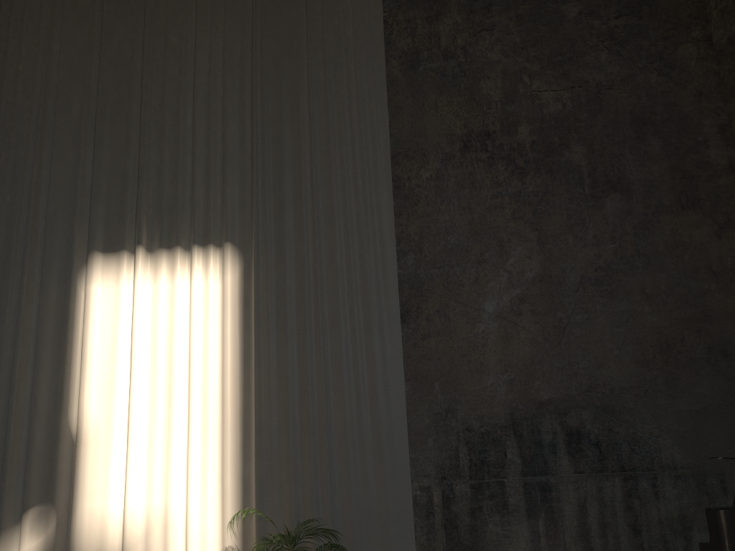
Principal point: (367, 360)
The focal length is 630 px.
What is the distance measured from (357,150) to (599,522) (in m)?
4.91

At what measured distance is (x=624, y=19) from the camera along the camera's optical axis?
7.74m

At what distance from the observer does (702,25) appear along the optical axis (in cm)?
764

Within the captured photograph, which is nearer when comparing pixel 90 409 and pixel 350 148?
pixel 90 409

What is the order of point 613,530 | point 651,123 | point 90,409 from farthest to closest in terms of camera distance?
point 651,123 > point 90,409 > point 613,530

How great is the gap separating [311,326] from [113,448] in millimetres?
2509

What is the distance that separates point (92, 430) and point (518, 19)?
7054 mm

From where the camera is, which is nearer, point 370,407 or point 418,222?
point 370,407

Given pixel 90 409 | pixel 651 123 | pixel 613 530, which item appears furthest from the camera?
pixel 651 123

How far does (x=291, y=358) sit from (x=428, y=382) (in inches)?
59.8

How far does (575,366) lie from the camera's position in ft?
22.3

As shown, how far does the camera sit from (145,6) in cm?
815

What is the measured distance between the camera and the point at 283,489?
6588 mm

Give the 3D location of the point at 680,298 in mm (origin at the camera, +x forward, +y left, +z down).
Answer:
(6899, -3419, -686)

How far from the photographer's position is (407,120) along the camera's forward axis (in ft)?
25.1

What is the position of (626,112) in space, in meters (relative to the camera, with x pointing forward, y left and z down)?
(7.45, -3.07, -2.94)

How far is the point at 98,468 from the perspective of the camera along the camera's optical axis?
6784mm

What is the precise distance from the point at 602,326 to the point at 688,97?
3.04 meters

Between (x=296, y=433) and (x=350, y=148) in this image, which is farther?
(x=350, y=148)

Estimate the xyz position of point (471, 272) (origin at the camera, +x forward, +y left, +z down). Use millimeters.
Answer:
(7140, -1182, -994)

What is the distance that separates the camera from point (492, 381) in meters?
6.84

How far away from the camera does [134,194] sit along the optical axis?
754 centimetres

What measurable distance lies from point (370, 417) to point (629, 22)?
5.81m
